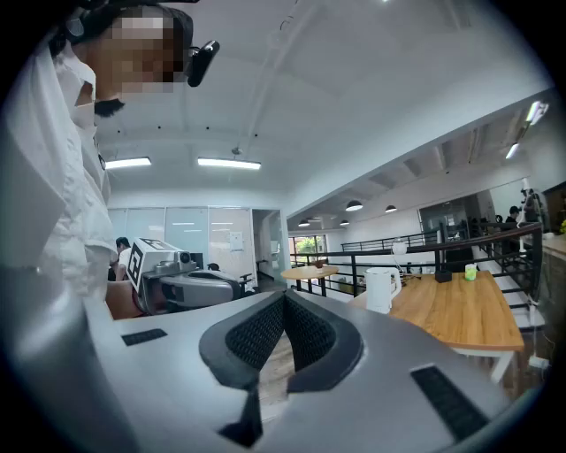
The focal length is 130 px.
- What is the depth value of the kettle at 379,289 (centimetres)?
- Roughly 62 centimetres from the viewpoint.
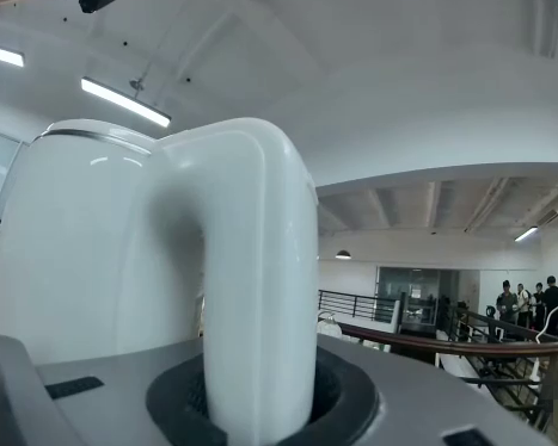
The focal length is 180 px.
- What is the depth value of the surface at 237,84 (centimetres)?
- Roughly 228 centimetres from the viewpoint.
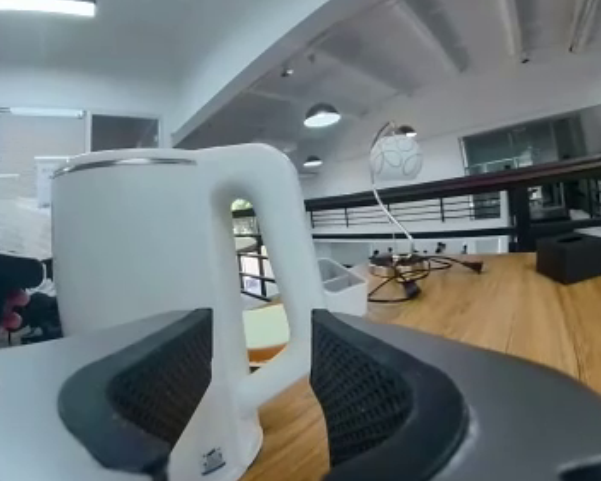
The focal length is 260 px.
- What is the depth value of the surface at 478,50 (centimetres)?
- Roughly 390 centimetres from the viewpoint.
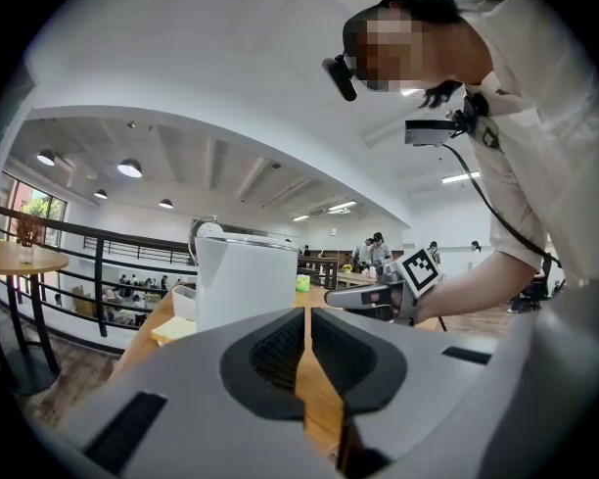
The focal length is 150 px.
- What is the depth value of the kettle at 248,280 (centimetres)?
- Roughly 14 centimetres from the viewpoint.
